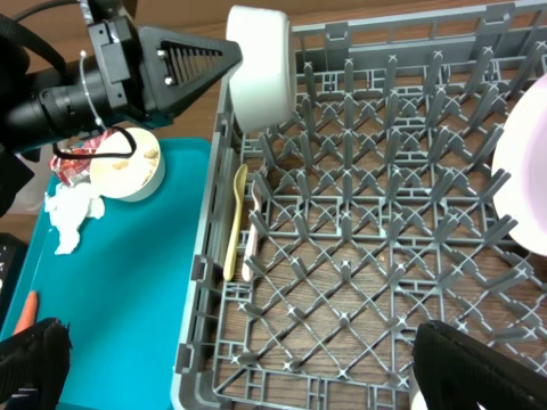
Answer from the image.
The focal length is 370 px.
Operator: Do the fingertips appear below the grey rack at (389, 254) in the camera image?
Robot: yes
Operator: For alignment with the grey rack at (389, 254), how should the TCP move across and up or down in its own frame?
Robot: 17.9 centimeters right; 17.2 centimeters down
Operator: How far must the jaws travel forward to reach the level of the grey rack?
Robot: 31.2 centimeters
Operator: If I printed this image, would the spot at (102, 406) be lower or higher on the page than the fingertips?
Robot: lower
